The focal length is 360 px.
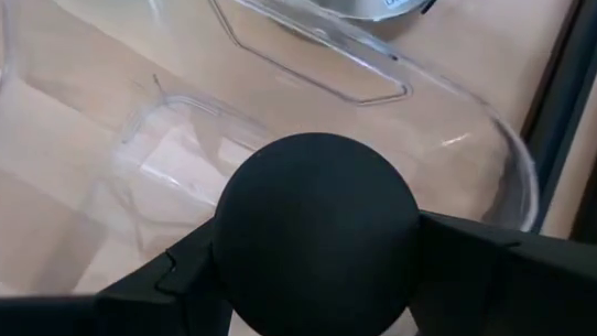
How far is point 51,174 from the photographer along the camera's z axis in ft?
0.608

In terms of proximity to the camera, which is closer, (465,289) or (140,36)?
(465,289)

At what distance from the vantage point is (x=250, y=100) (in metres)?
0.211

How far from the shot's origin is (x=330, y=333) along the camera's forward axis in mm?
73

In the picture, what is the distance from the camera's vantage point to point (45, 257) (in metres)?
0.179

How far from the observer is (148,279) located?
2.44 inches

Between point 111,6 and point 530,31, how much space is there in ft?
0.906

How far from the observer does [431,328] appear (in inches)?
3.19

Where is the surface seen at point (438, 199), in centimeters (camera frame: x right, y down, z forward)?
(8.5, 1.9, 22.1)

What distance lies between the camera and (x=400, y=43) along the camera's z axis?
9.22 inches

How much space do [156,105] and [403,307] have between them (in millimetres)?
174

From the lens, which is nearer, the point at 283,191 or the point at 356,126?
the point at 283,191

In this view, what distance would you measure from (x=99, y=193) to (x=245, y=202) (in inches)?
5.79

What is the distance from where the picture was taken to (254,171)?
7.9 centimetres

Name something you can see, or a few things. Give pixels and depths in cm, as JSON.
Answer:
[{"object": "black cylinder", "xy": [317, 241], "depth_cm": 7.6}]

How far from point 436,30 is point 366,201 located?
0.671 ft

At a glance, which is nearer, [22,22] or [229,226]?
[229,226]

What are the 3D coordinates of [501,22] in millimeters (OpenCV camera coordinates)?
(140, -100, 250)
